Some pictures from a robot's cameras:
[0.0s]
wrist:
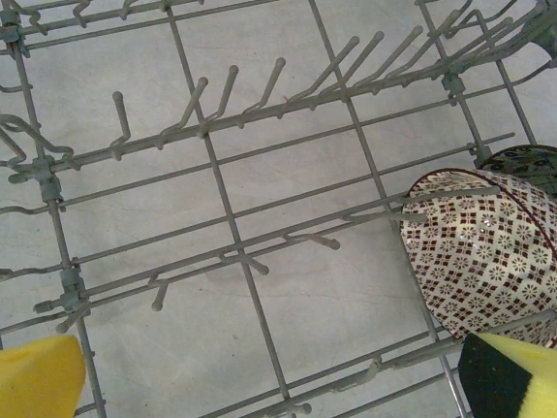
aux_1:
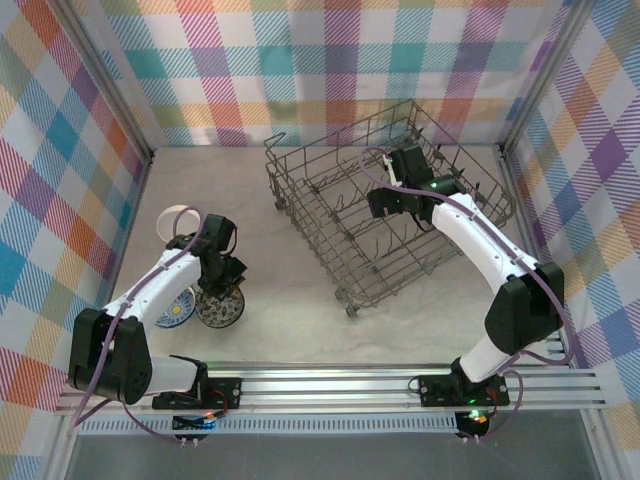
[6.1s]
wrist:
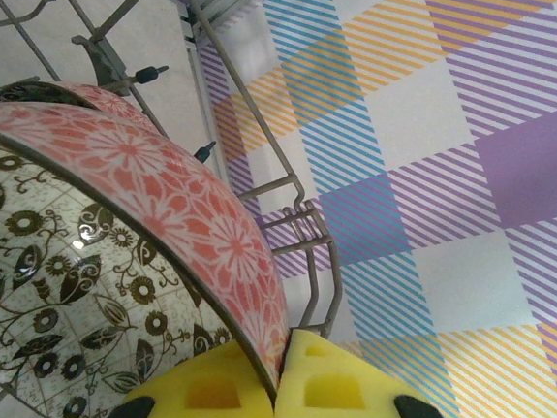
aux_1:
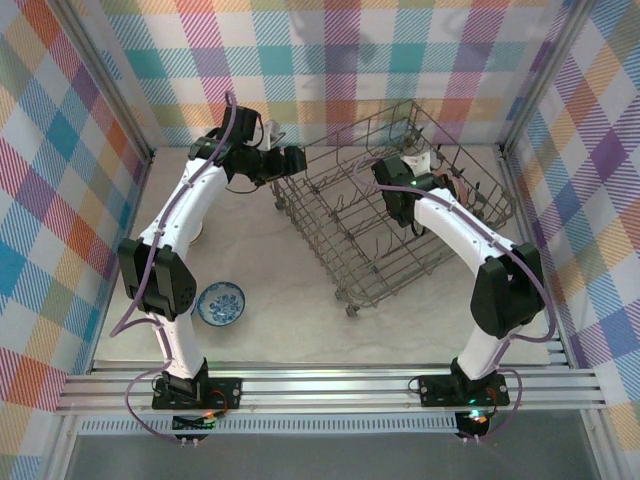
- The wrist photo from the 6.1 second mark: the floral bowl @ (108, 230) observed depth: 0.134 meters
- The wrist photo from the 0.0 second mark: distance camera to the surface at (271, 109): 0.282 meters
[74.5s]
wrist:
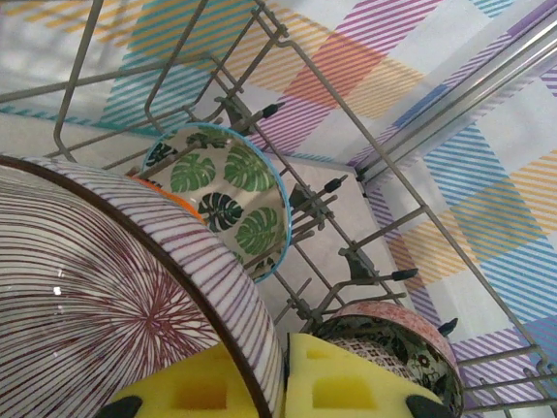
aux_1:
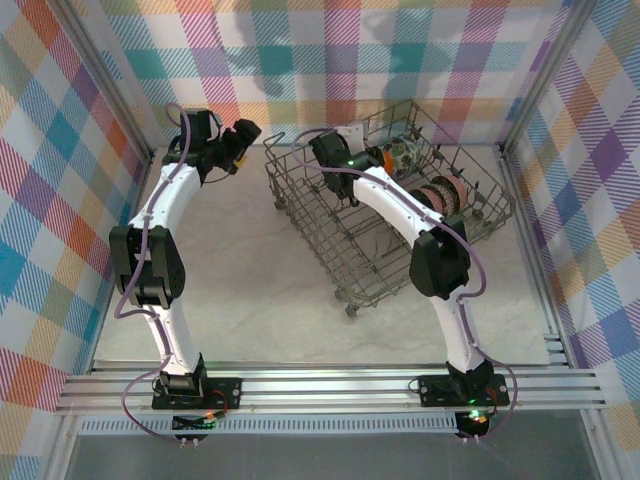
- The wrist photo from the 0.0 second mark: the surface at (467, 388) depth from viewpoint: 0.092 meters
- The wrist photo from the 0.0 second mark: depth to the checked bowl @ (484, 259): 0.275 meters
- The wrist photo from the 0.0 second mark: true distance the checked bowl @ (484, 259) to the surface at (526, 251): 0.029 meters
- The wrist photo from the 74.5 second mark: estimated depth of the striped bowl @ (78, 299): 0.120 meters
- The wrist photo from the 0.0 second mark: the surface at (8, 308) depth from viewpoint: 0.256 meters
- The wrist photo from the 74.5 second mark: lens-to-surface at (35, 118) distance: 0.326 meters
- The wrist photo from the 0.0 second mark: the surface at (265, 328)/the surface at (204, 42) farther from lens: the surface at (204, 42)
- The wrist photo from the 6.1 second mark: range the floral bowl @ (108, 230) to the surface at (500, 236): 0.349 meters
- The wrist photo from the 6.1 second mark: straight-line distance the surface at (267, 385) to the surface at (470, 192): 0.360 meters
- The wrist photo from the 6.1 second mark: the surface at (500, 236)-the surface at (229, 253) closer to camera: the surface at (229, 253)
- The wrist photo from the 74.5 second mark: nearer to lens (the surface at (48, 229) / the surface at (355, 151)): the surface at (48, 229)
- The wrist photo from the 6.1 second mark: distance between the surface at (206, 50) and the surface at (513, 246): 0.443 meters
